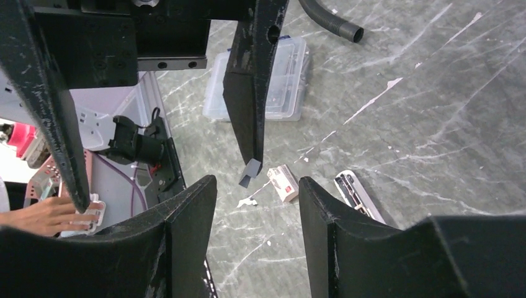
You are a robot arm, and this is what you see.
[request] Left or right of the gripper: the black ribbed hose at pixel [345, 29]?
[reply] right
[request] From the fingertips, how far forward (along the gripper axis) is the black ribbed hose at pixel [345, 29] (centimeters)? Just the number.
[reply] 31.9
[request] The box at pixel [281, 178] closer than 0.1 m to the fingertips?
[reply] no
